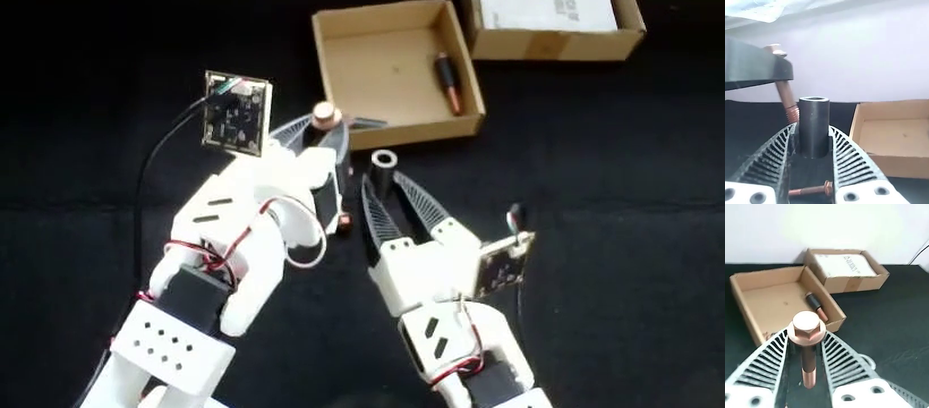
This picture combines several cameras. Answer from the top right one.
Operator: Of the sleeve at (813, 125) and the loose copper bolt at (809, 189), which lies nearer to the camera? Tell me briefly.
Robot: The sleeve, by the look of it.
Operator: I want to know how far the sleeve at (813, 125) is from the loose copper bolt at (809, 189). (in inches) Tell me briefly.
Robot: Straight line: 6.8 inches.
Operator: Distance of the spot at pixel (725, 29) from the lens? (in inches) Tell me briefly.
Robot: Somewhere near 21.9 inches.
Operator: How much distance separates the camera from the spot at pixel (924, 35)? (in inches) Tell me briefly.
Robot: That's 15.1 inches.
Operator: Say the depth of the spot at pixel (783, 147). (in inches) Tell me briefly.
Robot: The depth is 4.2 inches.
Operator: Measured from the camera, is the spot at pixel (817, 10) farther than the spot at pixel (855, 165)? Write 1 for yes and 0 for no.
Robot: 1
